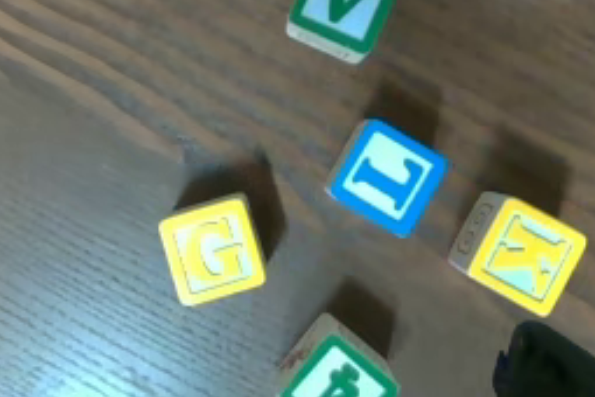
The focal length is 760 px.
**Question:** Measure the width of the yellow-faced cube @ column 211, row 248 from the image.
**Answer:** Side to side, the width of the yellow-faced cube @ column 211, row 248 is about 1.2 inches.

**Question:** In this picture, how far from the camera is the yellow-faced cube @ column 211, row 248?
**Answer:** The camera is separated from the yellow-faced cube @ column 211, row 248 by 10.0 inches.

